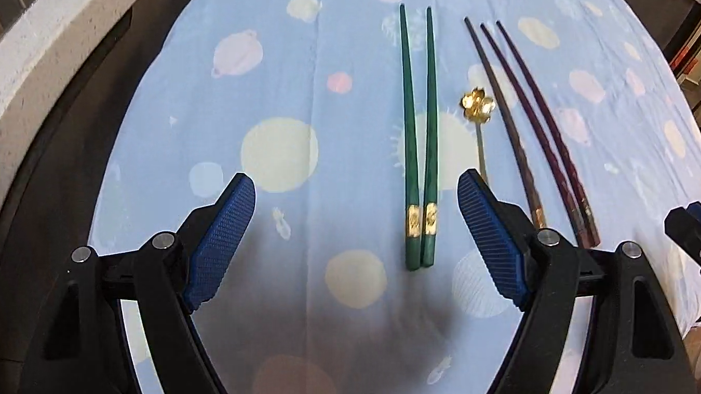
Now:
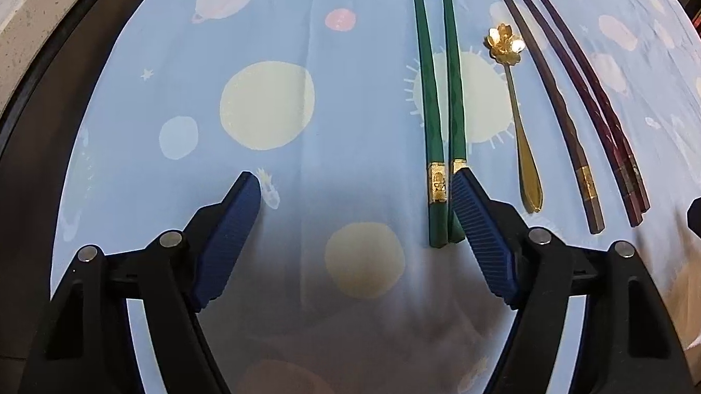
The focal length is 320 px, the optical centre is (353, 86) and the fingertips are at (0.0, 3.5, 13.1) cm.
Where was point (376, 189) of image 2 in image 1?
[365, 225]
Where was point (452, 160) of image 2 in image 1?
[426, 203]
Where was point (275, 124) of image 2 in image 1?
[286, 171]
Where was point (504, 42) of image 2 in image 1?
[477, 104]
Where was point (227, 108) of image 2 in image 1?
[246, 156]
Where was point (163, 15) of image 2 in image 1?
[184, 67]
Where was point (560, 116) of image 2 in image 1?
[521, 166]
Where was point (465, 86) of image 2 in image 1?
[440, 144]
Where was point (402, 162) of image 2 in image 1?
[386, 204]
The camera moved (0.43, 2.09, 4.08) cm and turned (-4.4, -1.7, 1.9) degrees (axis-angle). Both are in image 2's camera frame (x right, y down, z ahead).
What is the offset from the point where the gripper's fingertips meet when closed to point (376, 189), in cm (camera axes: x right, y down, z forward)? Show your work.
In image 1: (365, 225)
Lens distortion: small
Without the rotation = (365, 225) rotated by (4.4, 1.7, -1.9) degrees = (378, 196)
Shift in y = 196 - 189 = 7 px, too small to triangulate
Depth: about 14.0 cm
Right of the camera: about 1.0 cm
Down from the camera: about 4.7 cm
From the fingertips = (right, down, depth) - fingertips = (1.0, 4.7, 14.0) - (0.0, 3.5, 13.1) = (1.0, 1.2, 0.9) cm
Between the fingers? maybe
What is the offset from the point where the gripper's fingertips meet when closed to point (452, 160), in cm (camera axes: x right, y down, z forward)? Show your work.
In image 1: (426, 203)
Lens distortion: too large to triangulate
Depth: about 14.8 cm
Right of the camera: about 4.8 cm
Down from the camera: about 3.6 cm
From the fingertips = (right, down, depth) - fingertips = (4.8, 3.6, 14.8) - (0.0, 3.5, 13.1) = (4.8, 0.1, 1.7) cm
Between the fingers? no
